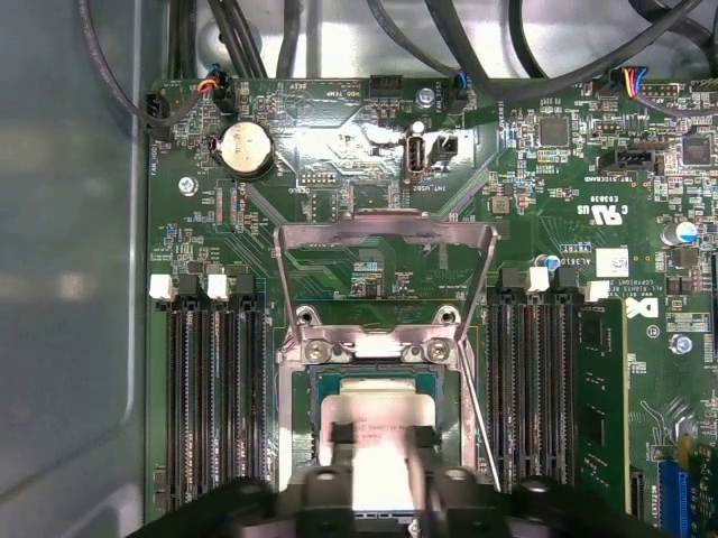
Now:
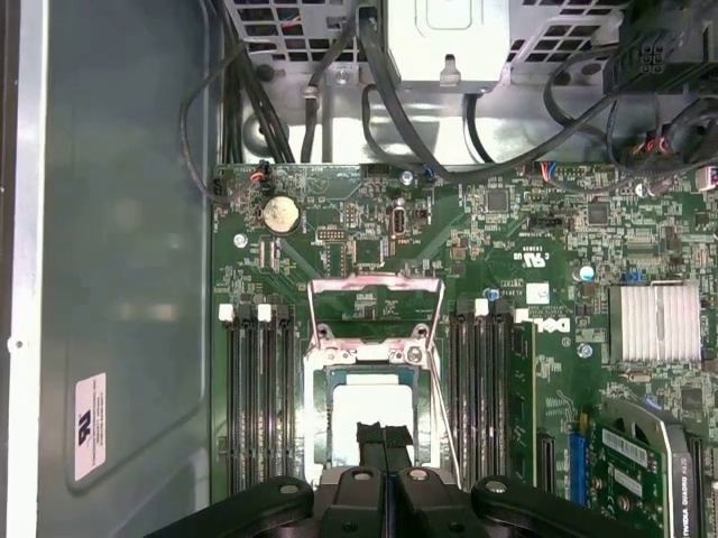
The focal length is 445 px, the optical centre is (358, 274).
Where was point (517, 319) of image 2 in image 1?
[592, 297]
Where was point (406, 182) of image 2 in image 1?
[425, 104]
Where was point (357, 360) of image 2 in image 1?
[355, 357]
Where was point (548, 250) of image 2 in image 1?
[626, 201]
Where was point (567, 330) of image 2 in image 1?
[654, 314]
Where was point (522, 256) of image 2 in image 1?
[589, 209]
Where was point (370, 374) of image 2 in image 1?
[374, 379]
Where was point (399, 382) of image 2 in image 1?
[417, 390]
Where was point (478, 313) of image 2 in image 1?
[533, 288]
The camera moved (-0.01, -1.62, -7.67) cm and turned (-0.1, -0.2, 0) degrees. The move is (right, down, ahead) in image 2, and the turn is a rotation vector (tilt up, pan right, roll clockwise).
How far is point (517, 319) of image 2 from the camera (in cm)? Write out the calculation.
Match in image 1: (592, 297)
Lens distortion: small
With the camera's turn undone = (592, 297) rotated by (0.1, 0.2, 0) degrees = (594, 296)
Parallax in x = 594 - 517 = 77 px
Pixels from centre = 594 - 358 = 236 px
Depth = (focal length * move right - pixels from centre * move ahead) / parallax = (445 * (-0.01) - 236 * (-7.67)) / 77 = (-4.45 - (-1810.12)) / 77 = 1805.67 / 77 = 23.5 cm
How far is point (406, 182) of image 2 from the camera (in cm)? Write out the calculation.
Match in image 1: (425, 104)
Lens distortion: small
With the camera's turn undone = (425, 104) rotated by (0.1, 0.2, 0) degrees = (427, 103)
Parallax in y = 103 - 182 = -79 px
Pixels from centre = 103 - 274 = -171 px
Depth = (focal length * move down - pixels from centre * move ahead) / parallax = (445 * (-1.62) - (-171) * (-7.67)) / (-79) = (-720.9 - 1311.57) / (-79) = -2032.47 / (-79) = 25.7 cm
